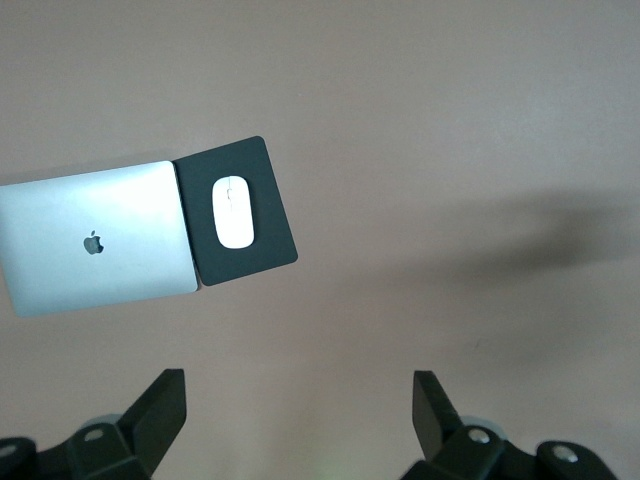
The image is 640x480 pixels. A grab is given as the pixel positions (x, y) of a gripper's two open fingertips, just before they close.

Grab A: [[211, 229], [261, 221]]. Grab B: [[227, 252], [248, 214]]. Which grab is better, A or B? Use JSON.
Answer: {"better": "A", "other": "finger_hits_object"}

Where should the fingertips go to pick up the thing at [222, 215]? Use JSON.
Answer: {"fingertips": [[209, 215], [258, 209]]}

